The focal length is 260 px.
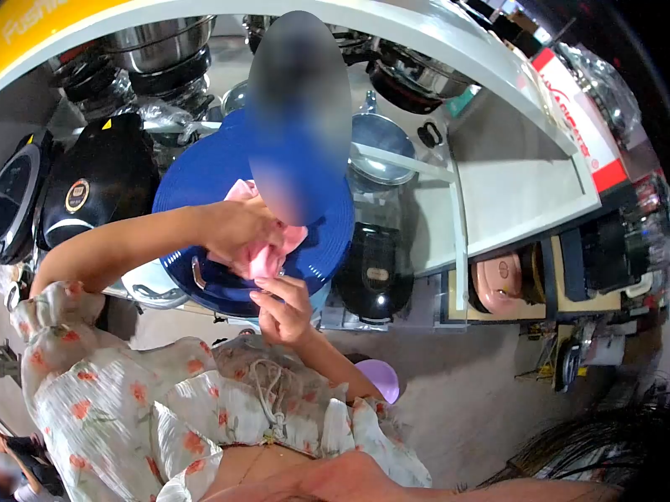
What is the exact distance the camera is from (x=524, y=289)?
0.927 m

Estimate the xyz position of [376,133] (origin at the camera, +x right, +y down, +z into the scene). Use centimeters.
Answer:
(17.6, -47.7, 96.4)

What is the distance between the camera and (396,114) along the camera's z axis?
98.7 cm

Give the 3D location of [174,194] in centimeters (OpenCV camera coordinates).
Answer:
(-26.0, -9.7, 35.8)

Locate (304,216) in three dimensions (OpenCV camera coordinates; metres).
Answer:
(-0.047, -0.053, 0.397)

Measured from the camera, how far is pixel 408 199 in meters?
1.058

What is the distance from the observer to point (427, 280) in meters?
1.045

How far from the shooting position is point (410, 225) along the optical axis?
3.328ft

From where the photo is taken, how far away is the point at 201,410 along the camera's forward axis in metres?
0.151

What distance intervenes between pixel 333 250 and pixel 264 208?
134 mm

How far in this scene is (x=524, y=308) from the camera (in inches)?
42.71

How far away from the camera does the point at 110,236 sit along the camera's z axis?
0.641 ft

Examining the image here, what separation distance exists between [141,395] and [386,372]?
1331mm

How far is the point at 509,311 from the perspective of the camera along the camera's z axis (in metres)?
0.942
